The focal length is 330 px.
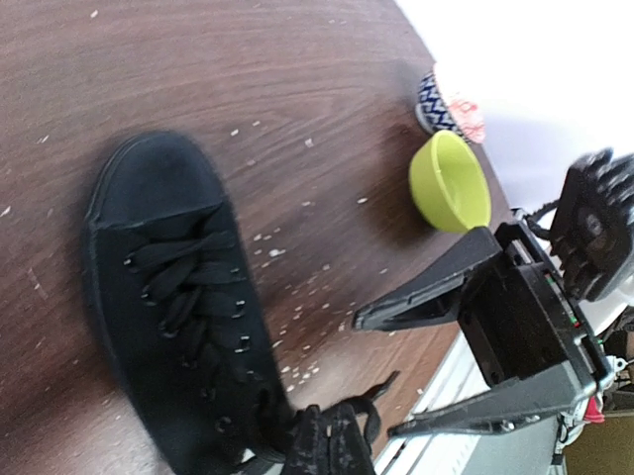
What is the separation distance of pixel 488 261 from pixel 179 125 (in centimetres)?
20.3

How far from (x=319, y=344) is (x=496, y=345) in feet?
0.40

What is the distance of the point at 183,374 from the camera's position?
130mm

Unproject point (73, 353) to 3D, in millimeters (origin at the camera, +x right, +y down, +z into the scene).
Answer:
(-129, 55, 132)

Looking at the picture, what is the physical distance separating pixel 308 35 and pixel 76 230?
0.29 meters

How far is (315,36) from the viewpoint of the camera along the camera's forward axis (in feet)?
1.01

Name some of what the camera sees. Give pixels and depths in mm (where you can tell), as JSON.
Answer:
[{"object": "black shoe", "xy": [169, 297], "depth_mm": 135}, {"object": "blue patterned cup", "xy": [431, 101], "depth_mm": 348}, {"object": "yellow-green bowl", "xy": [451, 179]}]

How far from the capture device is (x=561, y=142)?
47.7cm

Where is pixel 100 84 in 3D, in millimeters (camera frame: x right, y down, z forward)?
(-146, -106, 165)

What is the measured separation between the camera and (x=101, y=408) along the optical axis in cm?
13.3

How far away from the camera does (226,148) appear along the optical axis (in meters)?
0.22

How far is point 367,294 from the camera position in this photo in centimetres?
26.8

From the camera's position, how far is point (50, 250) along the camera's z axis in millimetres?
134

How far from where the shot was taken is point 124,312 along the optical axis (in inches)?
5.06

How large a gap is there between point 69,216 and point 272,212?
0.13 metres

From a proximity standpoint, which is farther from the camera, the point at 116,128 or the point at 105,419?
the point at 116,128

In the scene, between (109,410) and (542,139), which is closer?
(109,410)

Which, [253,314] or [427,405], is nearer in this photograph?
[253,314]
